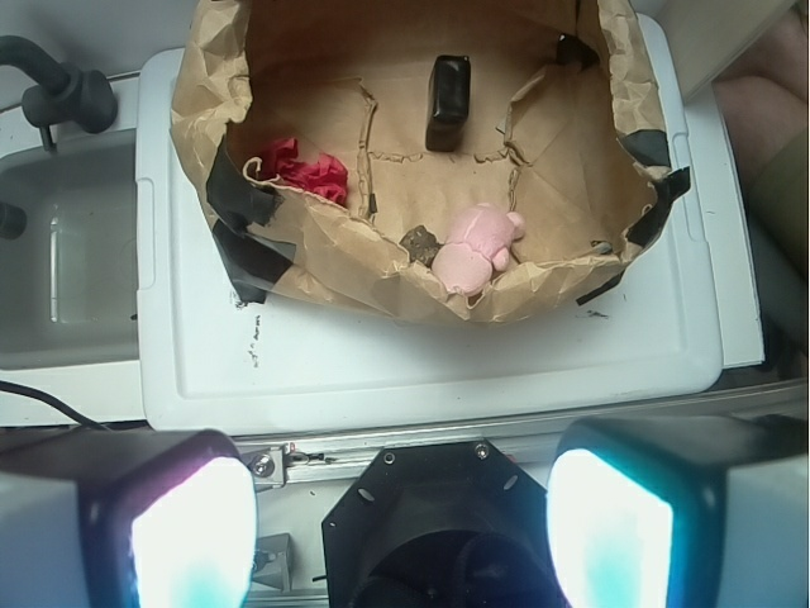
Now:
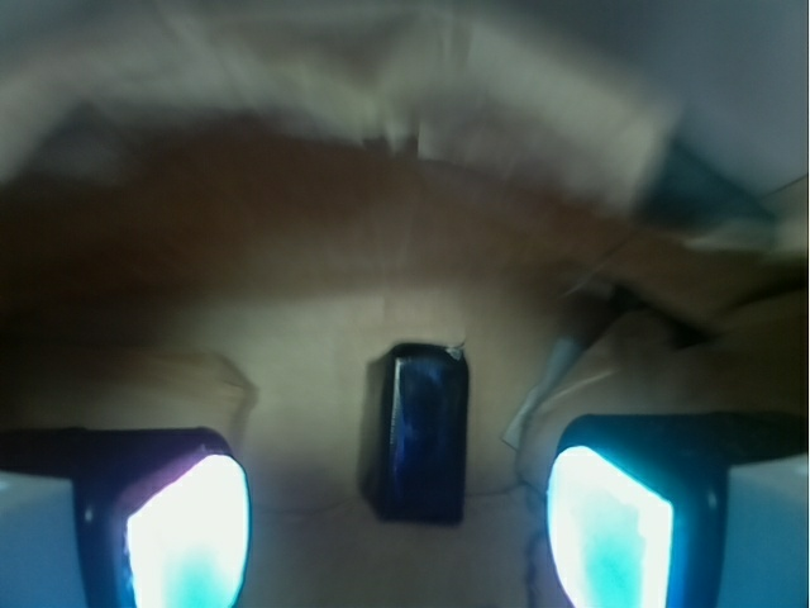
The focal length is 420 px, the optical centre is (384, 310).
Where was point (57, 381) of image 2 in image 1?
[290, 101]
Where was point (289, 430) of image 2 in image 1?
[393, 120]
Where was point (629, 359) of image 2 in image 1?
[564, 86]
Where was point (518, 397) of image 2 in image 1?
[504, 107]
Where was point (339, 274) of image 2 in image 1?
[415, 50]
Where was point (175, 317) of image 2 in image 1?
[341, 73]
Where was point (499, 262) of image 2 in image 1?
[494, 44]
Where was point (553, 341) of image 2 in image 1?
[524, 82]
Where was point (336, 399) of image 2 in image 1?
[414, 107]
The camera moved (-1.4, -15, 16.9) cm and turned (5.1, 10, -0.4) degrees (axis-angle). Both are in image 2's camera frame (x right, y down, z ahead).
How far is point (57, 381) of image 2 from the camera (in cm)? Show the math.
Same point in image 1: (290, 101)
Lens distortion: too large to triangulate
Estimated depth ≈ 12.8 cm
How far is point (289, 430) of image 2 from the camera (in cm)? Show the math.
Same point in image 1: (393, 120)
Lens distortion: small
With the camera's turn undone = (393, 120) rotated by (-5.1, -10, 0.4) degrees = (321, 161)
Disparity in y = 161 − 430 = -269 px
Pixels from centre = 161 − 310 = -149 px
Depth = (focal length × move down − pixels from centre × move ahead) / disparity = (420 × (-15) − (-149) × 16.9) / (-269) = (-6300 − (-2518.1)) / (-269) = -3781.9 / (-269) = 14.1 cm
